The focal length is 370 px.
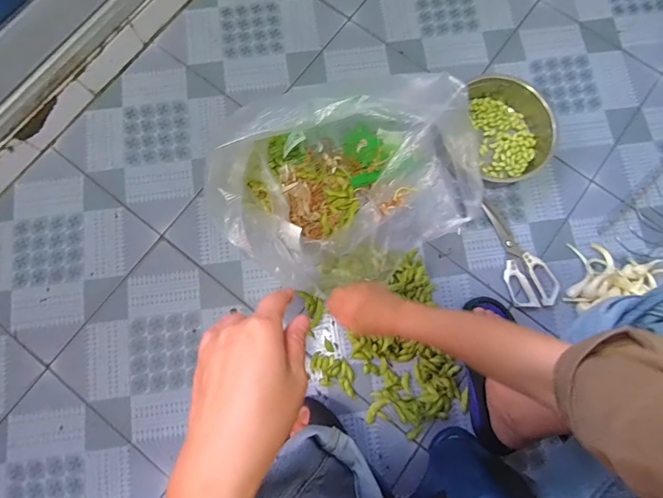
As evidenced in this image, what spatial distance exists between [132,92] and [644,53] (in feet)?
3.517

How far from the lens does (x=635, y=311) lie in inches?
15.05

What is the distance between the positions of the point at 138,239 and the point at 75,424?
333 mm

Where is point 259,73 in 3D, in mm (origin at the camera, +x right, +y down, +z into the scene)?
(-152, -369, 769)

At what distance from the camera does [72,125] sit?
0.740m

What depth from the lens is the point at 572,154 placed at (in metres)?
0.744

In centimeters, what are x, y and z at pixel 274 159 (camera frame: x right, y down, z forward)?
(-11.1, -17.4, 71.8)

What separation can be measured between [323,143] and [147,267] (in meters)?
0.407

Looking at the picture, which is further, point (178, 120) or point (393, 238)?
point (178, 120)

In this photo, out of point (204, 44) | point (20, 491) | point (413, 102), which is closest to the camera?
point (413, 102)

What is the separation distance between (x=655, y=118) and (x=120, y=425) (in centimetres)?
118.1

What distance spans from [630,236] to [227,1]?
949 mm

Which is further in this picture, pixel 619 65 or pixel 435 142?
pixel 619 65

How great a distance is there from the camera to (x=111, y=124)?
0.740 metres

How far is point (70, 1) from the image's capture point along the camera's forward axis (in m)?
0.616

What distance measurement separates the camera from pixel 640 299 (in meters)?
0.400

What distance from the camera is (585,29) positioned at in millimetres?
795

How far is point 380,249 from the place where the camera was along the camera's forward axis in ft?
2.209

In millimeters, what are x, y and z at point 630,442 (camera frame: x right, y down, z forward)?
(210, 136, 274)

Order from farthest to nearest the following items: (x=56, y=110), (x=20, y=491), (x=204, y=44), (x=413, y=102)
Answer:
(x=204, y=44) → (x=56, y=110) → (x=20, y=491) → (x=413, y=102)

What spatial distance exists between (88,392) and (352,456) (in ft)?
1.578

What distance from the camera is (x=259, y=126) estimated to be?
0.531m

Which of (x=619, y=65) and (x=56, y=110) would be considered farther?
(x=619, y=65)
